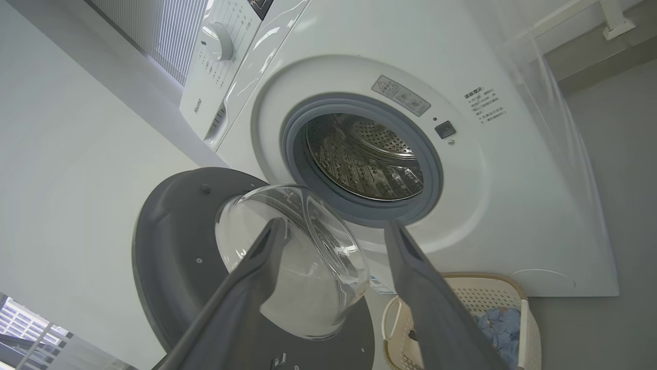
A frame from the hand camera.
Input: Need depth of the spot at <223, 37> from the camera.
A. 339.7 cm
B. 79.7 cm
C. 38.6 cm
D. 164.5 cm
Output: C
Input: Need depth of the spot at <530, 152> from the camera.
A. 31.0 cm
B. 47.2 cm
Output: A
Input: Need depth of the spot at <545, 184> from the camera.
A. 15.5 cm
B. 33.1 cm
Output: B
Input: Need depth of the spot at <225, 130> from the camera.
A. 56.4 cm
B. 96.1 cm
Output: A
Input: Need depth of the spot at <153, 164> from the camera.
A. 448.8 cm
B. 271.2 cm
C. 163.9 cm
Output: C
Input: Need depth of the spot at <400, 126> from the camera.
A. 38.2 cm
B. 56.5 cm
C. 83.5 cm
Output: A
